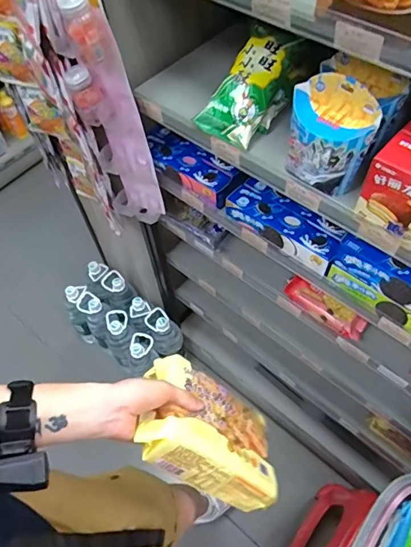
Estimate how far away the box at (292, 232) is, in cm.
75.0
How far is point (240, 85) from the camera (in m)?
0.634
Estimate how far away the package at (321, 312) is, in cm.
82.3
